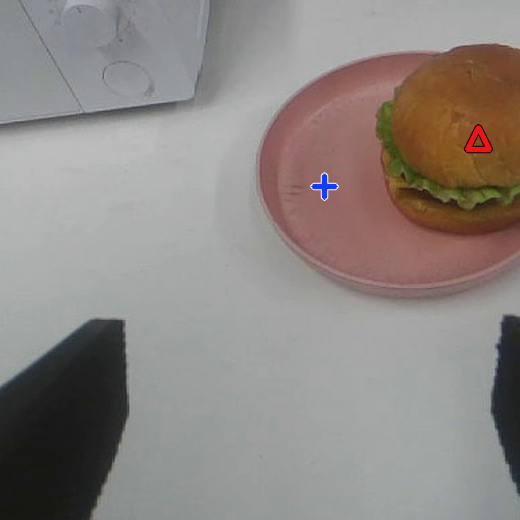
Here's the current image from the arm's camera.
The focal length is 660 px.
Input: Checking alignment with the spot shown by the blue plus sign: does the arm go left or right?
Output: right
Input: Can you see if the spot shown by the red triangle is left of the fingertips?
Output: No
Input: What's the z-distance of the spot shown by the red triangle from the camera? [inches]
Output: 14.2
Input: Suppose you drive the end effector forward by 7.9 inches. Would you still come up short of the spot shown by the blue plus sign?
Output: Yes
